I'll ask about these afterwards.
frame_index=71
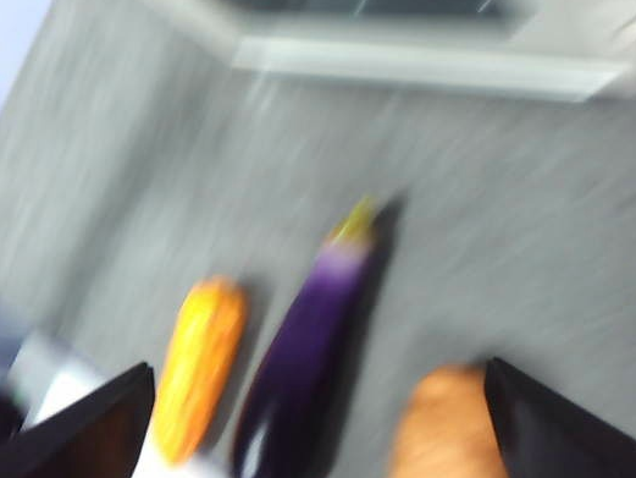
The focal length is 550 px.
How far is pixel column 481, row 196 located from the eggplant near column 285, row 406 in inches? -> It comes to 6.8 inches.
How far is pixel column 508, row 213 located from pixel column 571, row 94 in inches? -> ~3.1 inches
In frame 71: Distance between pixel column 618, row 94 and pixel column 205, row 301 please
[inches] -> 11.2 inches
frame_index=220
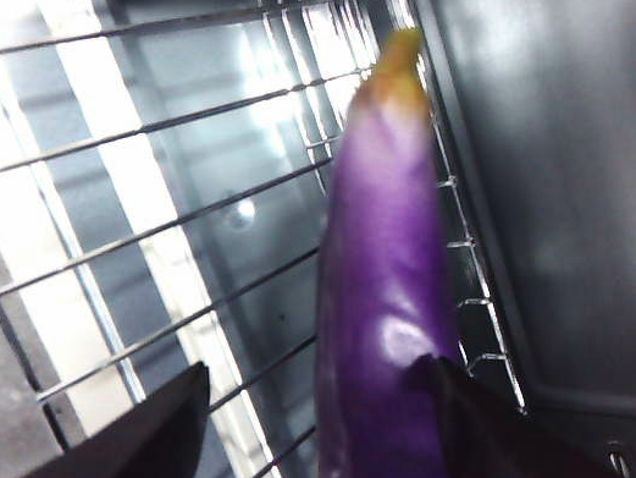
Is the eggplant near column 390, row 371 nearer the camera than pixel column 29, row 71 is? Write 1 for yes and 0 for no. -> 1
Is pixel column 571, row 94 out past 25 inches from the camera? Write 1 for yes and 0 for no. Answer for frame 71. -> 0
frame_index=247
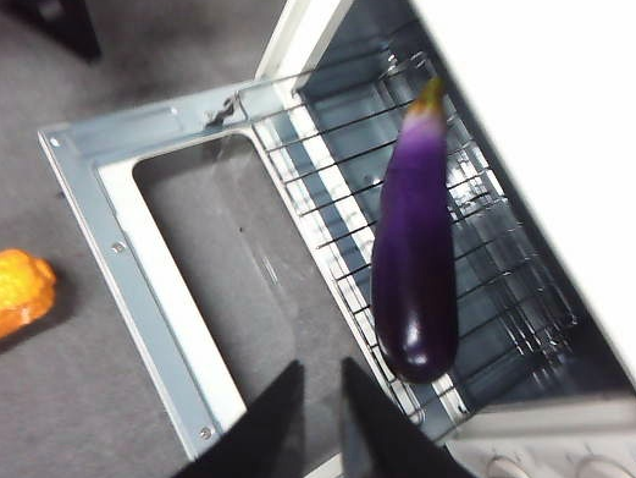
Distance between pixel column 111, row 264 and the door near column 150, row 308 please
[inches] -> 1.4 inches or so.
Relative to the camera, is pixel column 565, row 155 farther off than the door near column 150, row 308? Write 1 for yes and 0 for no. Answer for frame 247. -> 0
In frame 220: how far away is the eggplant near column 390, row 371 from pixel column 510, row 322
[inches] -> Around 6.4 inches, point to point.
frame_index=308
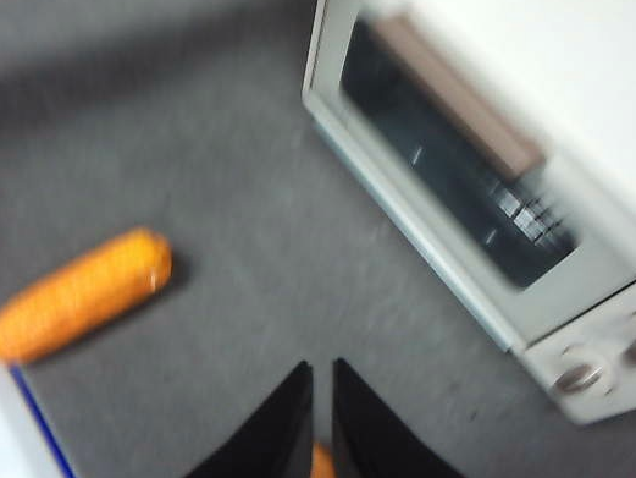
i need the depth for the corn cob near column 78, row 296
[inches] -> 14.8 inches, roughly.
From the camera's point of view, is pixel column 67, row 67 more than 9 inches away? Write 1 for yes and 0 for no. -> 1
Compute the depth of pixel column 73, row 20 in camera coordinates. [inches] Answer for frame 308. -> Roughly 21.5 inches.
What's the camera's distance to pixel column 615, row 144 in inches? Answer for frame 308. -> Estimated at 11.6 inches.
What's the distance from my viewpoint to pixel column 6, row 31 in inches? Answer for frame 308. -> It's roughly 20.7 inches from the lens.
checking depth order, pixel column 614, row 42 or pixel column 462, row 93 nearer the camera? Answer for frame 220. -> Pixel column 614, row 42, by the look of it.
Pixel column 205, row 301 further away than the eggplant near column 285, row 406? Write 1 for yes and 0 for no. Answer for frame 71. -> 1
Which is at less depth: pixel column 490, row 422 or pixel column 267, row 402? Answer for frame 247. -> Pixel column 267, row 402.
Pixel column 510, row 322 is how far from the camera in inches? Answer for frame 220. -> Somewhere near 10.2 inches.
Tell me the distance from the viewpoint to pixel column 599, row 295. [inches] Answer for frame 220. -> Roughly 9.0 inches.
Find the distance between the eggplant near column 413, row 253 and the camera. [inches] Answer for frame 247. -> 12.3 inches, roughly.
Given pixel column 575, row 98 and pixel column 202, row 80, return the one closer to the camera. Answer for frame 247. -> Going with pixel column 575, row 98.
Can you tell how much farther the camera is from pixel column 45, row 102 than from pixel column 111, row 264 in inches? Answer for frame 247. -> Looks like 2.2 inches.
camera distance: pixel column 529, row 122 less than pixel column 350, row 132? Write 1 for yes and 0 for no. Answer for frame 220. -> 0
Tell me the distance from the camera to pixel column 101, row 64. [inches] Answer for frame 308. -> It's 20.6 inches away.
